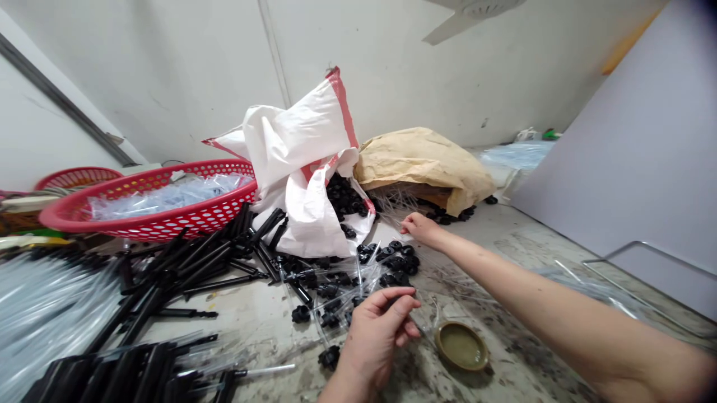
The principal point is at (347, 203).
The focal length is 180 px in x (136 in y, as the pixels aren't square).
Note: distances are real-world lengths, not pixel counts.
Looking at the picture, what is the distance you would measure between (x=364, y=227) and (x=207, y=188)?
1.630 ft

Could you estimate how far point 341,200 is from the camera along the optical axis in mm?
494

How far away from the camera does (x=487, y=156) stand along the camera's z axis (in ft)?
3.253

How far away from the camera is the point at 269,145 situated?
38.2cm

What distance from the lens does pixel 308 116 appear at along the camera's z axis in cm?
36.7

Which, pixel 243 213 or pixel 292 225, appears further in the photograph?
pixel 243 213

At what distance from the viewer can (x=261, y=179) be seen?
0.421 metres

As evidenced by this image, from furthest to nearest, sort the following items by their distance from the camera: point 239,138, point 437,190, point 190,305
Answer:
1. point 437,190
2. point 239,138
3. point 190,305

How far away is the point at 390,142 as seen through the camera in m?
0.581

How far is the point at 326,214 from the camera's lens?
0.914 ft

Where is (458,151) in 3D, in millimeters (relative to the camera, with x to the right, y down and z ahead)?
(362, -226, 583)

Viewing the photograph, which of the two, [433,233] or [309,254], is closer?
[433,233]

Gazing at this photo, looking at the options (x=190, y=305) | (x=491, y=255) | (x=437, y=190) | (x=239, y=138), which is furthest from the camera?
(x=437, y=190)

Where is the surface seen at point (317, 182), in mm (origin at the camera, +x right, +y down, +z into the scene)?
(-53, -47, 305)

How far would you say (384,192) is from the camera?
0.548m

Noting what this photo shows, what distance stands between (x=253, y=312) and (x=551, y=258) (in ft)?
1.992

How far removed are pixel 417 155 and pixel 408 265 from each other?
0.409 meters

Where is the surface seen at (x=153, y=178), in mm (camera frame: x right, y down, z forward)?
(-627, -108, 572)

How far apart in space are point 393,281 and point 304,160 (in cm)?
36.3

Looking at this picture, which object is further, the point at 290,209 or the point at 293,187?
the point at 293,187

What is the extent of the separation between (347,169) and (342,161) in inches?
1.83

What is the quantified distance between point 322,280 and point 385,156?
419 mm

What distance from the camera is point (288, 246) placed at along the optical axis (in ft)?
1.168
